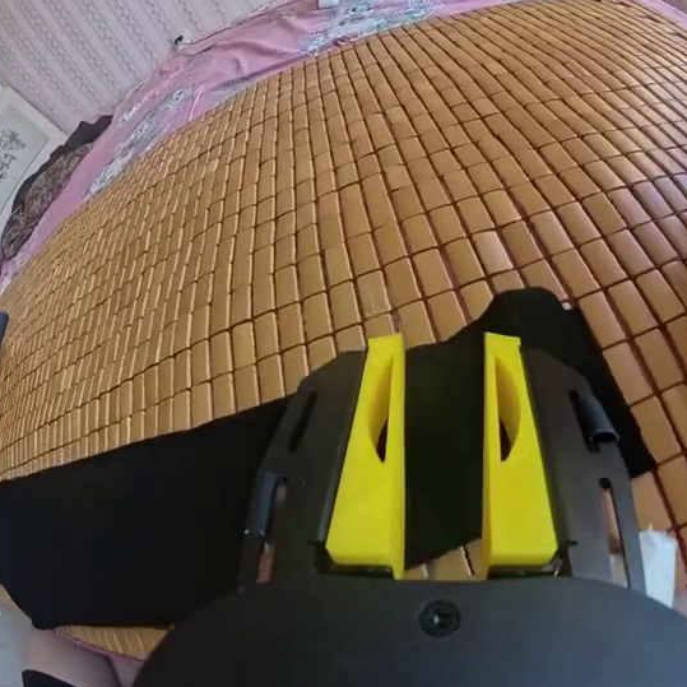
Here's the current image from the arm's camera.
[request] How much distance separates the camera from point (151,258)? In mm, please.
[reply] 420 mm from the camera.
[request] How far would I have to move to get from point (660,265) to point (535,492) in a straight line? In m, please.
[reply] Roughly 0.211 m in a straight line.
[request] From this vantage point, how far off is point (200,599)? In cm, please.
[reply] 21.5 cm.
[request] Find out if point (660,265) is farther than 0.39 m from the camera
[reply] no
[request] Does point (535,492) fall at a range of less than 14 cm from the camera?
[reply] yes
